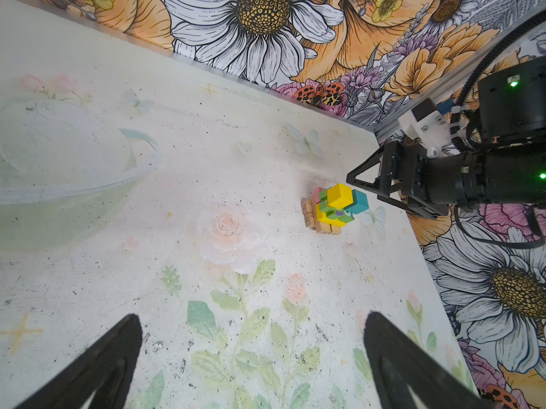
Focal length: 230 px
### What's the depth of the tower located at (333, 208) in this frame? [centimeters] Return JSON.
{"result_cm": 42.2}

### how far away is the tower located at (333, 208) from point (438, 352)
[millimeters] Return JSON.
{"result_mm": 397}

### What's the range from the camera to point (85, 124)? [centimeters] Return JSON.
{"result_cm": 29.8}

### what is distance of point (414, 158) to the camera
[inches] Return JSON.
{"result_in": 11.8}

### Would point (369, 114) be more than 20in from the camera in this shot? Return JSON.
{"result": true}

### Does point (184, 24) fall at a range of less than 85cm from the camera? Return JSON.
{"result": true}

